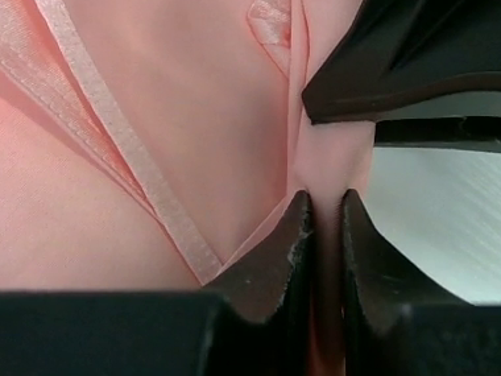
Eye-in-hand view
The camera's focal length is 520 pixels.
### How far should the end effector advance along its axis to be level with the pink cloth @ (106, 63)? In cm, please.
approximately 4.2 cm

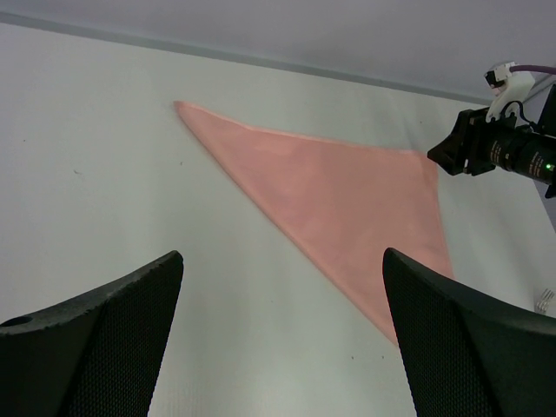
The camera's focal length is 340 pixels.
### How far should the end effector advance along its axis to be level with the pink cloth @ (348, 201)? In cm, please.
approximately 28.4 cm

